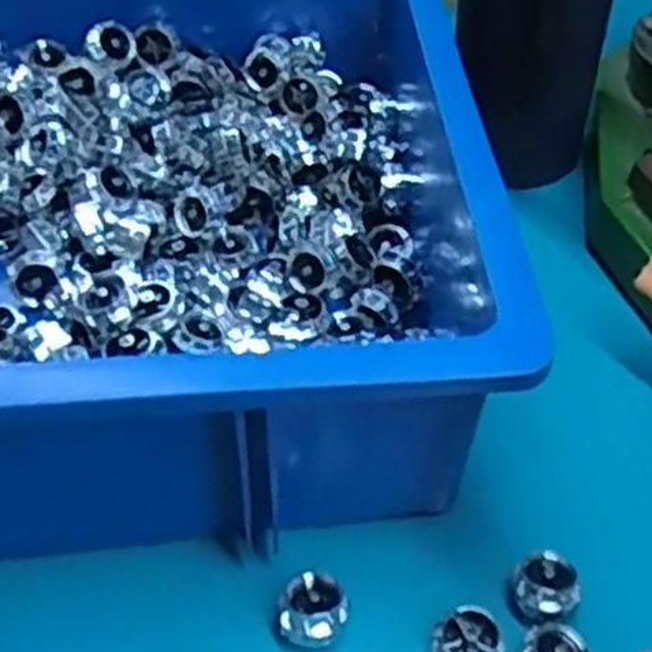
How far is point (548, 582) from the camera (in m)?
0.35
